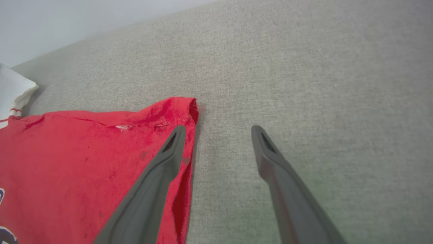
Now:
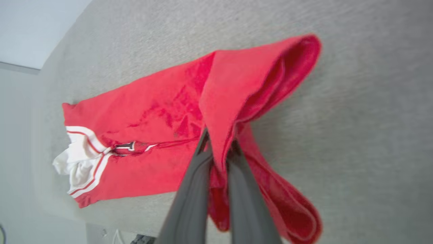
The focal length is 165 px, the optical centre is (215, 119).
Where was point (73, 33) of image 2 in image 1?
[41, 66]
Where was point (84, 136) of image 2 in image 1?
out of view
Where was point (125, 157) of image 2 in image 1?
out of view
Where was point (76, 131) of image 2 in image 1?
out of view
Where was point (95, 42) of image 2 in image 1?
[57, 96]
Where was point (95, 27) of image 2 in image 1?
[66, 77]
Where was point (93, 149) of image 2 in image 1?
out of view
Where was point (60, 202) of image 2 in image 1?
out of view
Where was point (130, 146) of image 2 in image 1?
out of view
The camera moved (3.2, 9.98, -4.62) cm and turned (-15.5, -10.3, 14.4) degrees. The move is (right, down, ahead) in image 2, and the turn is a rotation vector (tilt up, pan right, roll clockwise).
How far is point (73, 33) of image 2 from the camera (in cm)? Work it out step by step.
Same point in image 1: (41, 66)
Lens distortion: too large to triangulate
Estimated depth: about 38.5 cm
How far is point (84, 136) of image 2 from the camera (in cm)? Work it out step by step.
Same point in image 1: out of view, so can't triangulate
Estimated depth: about 27.3 cm
